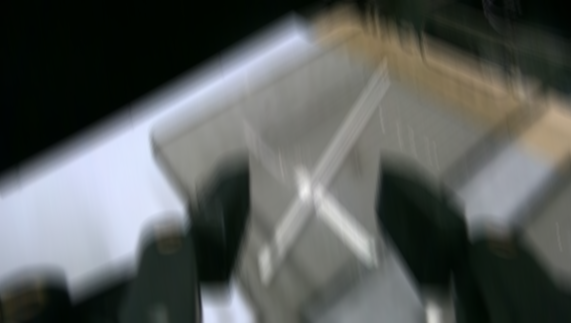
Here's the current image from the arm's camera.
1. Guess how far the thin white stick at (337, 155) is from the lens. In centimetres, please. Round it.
26 centimeters.
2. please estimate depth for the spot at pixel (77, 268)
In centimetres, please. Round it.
24 centimeters.
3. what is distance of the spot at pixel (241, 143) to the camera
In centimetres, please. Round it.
26 centimeters.
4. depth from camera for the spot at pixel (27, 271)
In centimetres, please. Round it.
24 centimeters.
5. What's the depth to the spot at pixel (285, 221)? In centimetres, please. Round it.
23 centimeters.
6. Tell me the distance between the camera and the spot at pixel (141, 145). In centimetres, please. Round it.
31 centimeters.
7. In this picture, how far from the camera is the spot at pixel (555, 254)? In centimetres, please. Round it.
19 centimeters.
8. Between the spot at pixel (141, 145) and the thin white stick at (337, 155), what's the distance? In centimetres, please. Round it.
20 centimeters.
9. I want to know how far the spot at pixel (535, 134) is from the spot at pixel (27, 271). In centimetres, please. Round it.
44 centimeters.
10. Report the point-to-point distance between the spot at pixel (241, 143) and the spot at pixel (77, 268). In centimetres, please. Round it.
17 centimeters.
